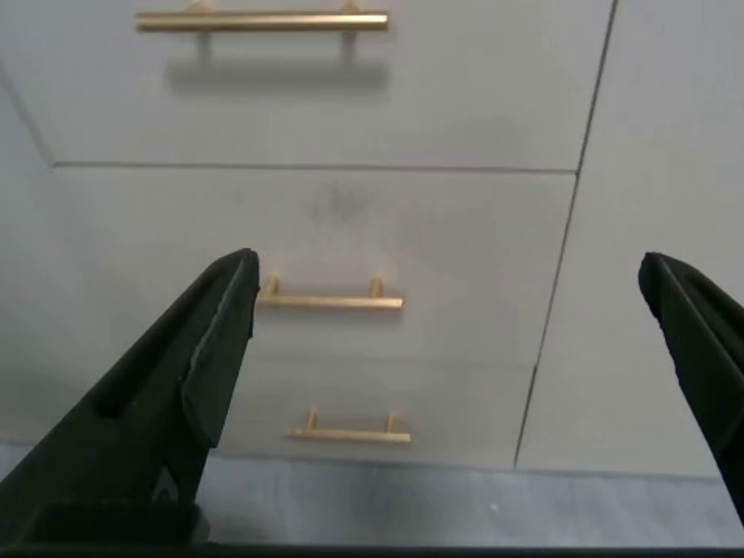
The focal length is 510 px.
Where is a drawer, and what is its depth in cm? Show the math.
Location: (451, 92)
Edges: (10, 85), (592, 85)
Span in pixels = 592 - 10 = 582 px
Actual span ≈ 41.6 cm
Distance = focal length · actual span / span in pixels = 510 · 41.6 / 582 = 36.5 cm
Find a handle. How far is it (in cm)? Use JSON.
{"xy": [310, 433], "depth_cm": 66.0}
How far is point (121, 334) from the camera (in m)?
0.566
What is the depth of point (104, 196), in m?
0.428
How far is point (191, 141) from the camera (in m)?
0.390
